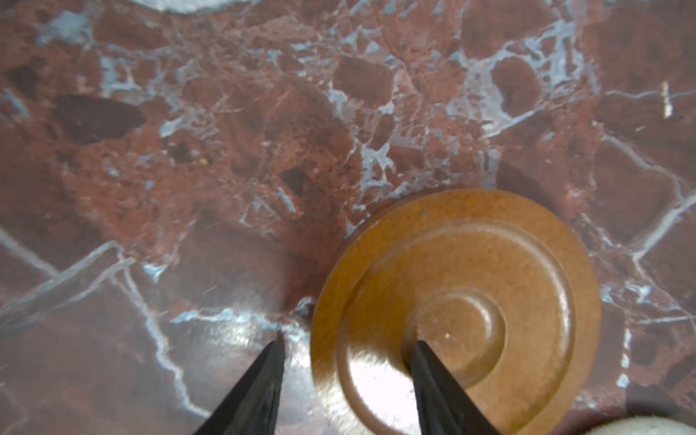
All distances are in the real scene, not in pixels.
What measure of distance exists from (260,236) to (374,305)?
48 millimetres

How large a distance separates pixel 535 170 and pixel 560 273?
0.119 ft

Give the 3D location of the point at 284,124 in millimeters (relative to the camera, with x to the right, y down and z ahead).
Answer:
(-22, -30, 85)

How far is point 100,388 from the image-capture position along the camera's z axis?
97mm

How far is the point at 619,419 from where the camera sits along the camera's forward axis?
0.113 meters

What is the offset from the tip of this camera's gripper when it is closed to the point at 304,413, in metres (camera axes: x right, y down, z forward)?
(-0.017, 0.027, 0.009)

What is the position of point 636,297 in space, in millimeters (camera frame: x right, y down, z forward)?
(124, 32, 104)

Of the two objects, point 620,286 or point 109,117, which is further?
point 620,286

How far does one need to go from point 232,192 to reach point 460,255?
3.31 inches

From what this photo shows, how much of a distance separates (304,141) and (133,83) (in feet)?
0.189

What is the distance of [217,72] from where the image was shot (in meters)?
0.081

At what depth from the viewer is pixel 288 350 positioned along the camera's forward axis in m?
0.098

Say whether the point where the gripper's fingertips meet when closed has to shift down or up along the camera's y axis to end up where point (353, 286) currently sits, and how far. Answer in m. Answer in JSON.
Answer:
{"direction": "up", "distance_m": 0.028}

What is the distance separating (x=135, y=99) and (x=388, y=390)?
132mm

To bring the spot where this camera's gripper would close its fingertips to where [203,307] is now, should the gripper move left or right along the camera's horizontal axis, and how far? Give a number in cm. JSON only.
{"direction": "left", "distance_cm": 5.4}

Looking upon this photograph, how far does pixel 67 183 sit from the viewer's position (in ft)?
0.275

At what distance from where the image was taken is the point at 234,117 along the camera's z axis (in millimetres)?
83

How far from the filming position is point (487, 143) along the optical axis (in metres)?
0.090

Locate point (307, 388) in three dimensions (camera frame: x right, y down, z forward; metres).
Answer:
(-0.016, 0.067, 0.101)

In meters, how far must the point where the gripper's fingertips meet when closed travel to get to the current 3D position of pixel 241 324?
0.042

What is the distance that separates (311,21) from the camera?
8.0 cm

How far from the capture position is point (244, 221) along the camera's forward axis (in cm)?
8.9

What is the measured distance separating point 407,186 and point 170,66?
0.089 m
